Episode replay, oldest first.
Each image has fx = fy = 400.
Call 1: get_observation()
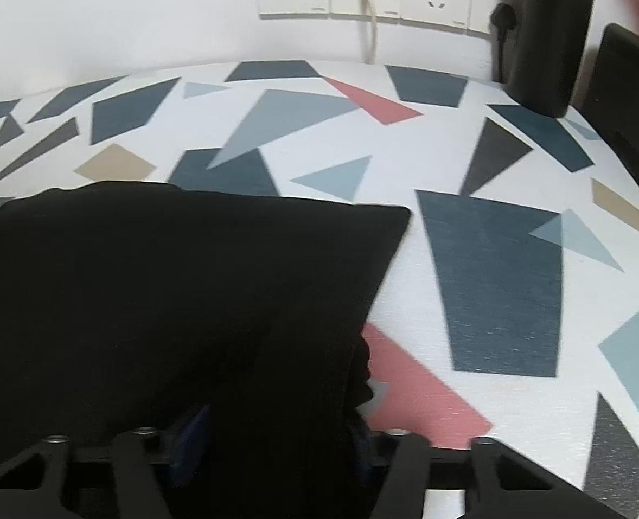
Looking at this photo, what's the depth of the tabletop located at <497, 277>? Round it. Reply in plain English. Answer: The estimated depth of the tabletop located at <497, 277> from the camera is 9 inches.
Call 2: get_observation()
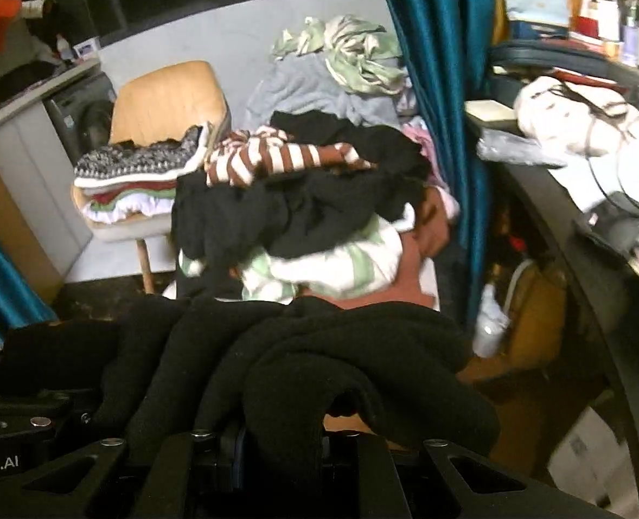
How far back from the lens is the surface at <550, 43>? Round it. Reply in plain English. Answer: The depth of the surface at <550, 43> is 28 inches.
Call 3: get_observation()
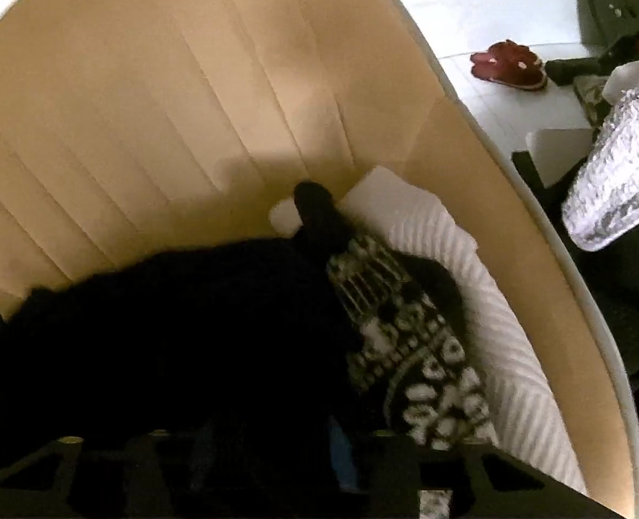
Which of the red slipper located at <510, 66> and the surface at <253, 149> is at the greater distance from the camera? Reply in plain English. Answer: Between the red slipper located at <510, 66> and the surface at <253, 149>, the more distant from the lens is the red slipper located at <510, 66>.
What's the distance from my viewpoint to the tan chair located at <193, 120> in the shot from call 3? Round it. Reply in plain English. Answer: In camera coordinates, the tan chair located at <193, 120> in the shot from call 3 has a depth of 10 inches.
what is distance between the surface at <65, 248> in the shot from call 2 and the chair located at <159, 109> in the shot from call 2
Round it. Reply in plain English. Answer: A string stretched from the surface at <65, 248> in the shot from call 2 to the chair located at <159, 109> in the shot from call 2 would measure 41 inches.
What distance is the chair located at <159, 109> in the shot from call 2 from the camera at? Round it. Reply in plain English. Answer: The z-distance from the camera to the chair located at <159, 109> in the shot from call 2 is 54 inches.
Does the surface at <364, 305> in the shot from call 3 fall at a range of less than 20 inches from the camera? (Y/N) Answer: Y.
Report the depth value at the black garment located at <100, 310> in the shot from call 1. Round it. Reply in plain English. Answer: Measured from the camera, the black garment located at <100, 310> in the shot from call 1 is 6 inches away.
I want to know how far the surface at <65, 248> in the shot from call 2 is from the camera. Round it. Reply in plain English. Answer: The depth of the surface at <65, 248> in the shot from call 2 is 74 inches.
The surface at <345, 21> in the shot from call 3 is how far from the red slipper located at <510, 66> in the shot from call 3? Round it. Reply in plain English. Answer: A string stretched from the red slipper located at <510, 66> in the shot from call 3 to the surface at <345, 21> in the shot from call 3 would measure 48 inches.
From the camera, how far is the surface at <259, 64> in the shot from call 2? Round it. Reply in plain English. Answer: The range from the camera to the surface at <259, 64> in the shot from call 2 is 87 inches.
